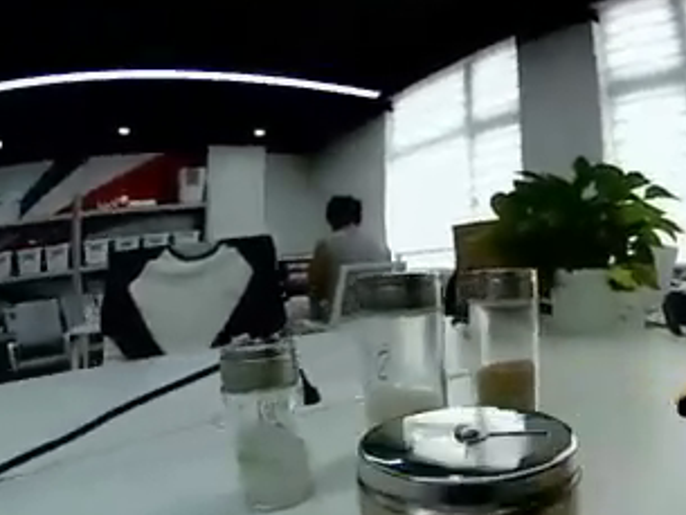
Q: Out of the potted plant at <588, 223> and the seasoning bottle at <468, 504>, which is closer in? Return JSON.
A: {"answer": "seasoning bottle"}
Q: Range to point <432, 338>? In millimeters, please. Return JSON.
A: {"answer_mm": 280}
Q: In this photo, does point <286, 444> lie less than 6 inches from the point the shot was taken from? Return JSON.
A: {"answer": false}
